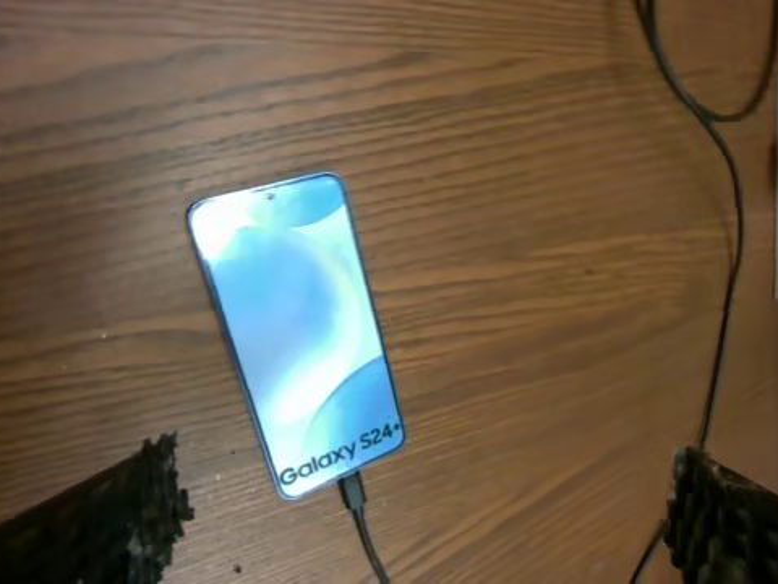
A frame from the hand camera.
The camera is separated from the phone located at x=273, y=232 by 25.3 centimetres.
End to end, the phone located at x=273, y=232 spans about 15.6 centimetres.
The phone located at x=273, y=232 measures 7.3 centimetres across.
